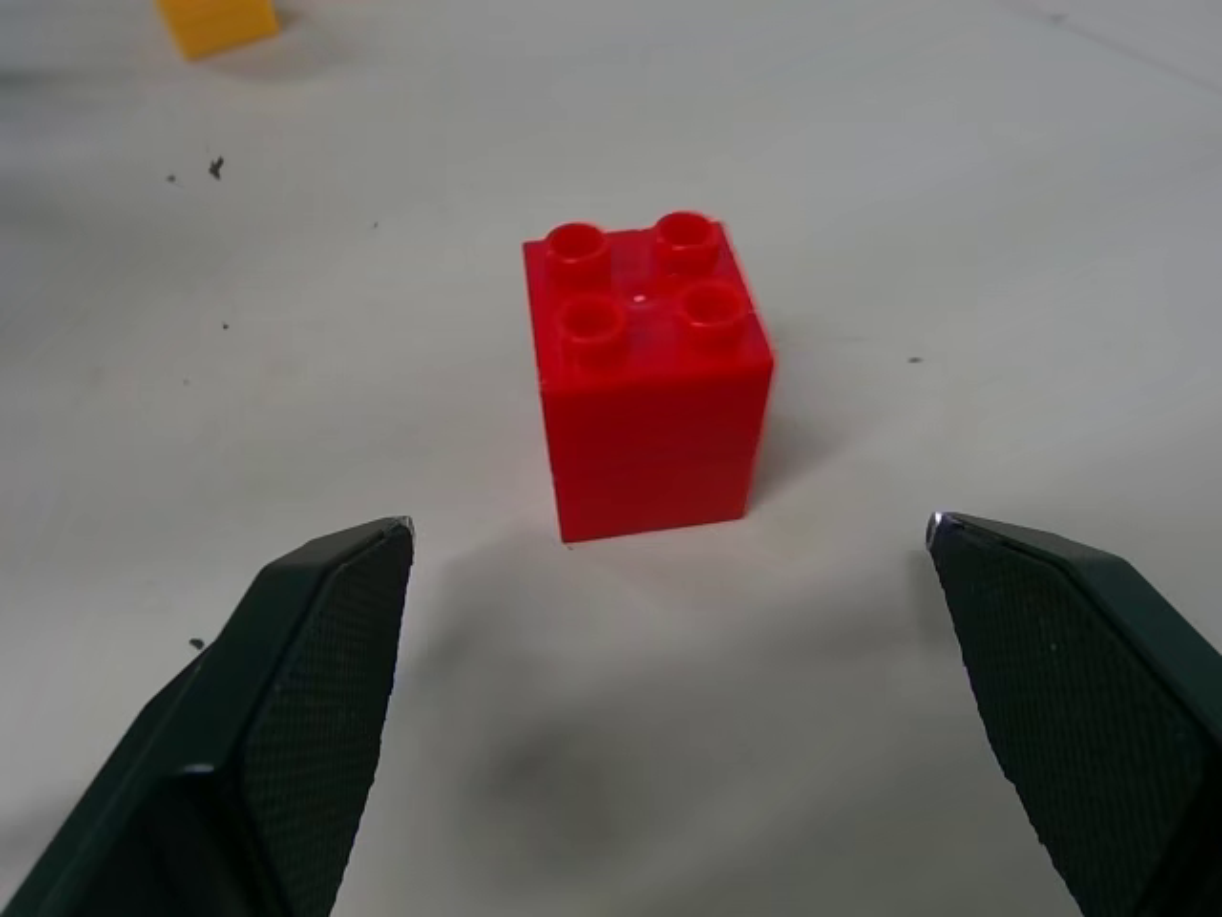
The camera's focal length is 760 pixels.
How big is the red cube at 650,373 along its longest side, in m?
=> 0.046 metres.
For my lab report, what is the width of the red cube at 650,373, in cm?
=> 3.0 centimetres.
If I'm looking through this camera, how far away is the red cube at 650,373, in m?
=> 0.097 metres.
